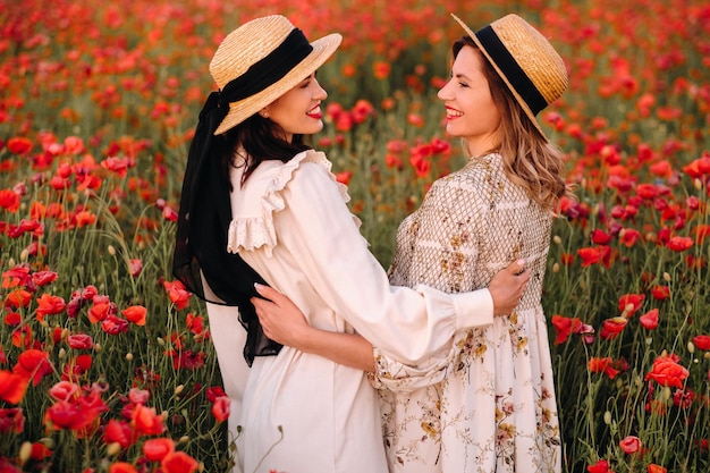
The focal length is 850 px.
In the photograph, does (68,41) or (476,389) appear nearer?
(476,389)

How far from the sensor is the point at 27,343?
2285 mm

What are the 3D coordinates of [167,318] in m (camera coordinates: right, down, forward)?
(-0.65, 0.28, 2.93)

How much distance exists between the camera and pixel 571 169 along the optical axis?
4.39 metres

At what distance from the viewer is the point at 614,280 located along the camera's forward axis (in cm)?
333

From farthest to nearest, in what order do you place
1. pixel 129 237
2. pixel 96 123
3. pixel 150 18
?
pixel 150 18, pixel 96 123, pixel 129 237

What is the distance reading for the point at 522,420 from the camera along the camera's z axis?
233 centimetres

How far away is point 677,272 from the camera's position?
3230 millimetres

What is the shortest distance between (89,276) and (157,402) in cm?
90

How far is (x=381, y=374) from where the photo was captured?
6.91 ft

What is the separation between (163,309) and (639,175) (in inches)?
111

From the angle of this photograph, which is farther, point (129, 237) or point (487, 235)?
point (129, 237)

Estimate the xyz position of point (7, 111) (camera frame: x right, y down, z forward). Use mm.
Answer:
(-1887, -677, 4621)

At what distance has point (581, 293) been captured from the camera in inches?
131

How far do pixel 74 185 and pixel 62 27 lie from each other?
3.09 m

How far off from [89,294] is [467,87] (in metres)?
1.19

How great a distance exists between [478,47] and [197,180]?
0.85 metres

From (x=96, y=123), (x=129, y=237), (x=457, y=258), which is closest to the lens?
(x=457, y=258)

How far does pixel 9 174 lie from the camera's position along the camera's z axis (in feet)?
12.5

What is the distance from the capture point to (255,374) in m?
2.30

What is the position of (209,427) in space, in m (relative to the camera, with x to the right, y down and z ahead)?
(-0.43, 0.57, 2.53)

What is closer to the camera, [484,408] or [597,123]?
[484,408]

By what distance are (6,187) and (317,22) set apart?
3.16 meters
